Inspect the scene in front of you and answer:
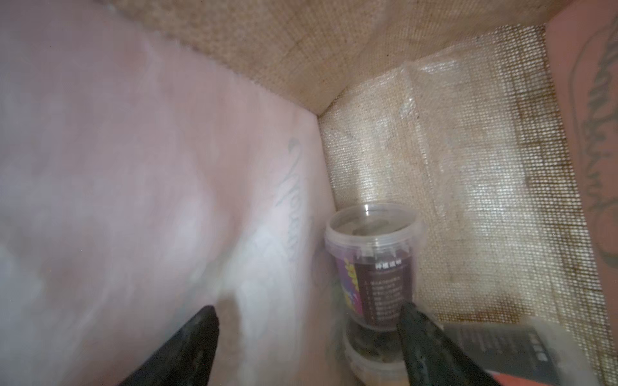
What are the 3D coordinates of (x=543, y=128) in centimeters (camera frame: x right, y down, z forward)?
(14.4, -3.6, 13.2)

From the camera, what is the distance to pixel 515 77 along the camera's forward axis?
13.5cm

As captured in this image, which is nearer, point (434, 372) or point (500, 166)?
point (434, 372)

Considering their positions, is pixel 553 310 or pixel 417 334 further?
pixel 553 310

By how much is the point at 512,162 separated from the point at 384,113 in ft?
0.289

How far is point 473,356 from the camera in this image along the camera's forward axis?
12.6 centimetres

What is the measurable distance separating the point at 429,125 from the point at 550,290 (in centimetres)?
12.8

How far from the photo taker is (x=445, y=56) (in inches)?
5.83

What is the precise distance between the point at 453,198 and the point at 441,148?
0.035 meters

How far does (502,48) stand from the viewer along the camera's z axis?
0.444 feet

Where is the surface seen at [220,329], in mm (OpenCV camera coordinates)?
(-40, 59, 99)

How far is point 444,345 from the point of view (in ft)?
0.225

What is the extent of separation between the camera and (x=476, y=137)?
0.147m

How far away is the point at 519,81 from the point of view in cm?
13.4

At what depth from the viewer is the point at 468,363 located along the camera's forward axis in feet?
0.204

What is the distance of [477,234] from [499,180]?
0.125 feet

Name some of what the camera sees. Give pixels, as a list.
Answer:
- labelled seed jar [374,267]
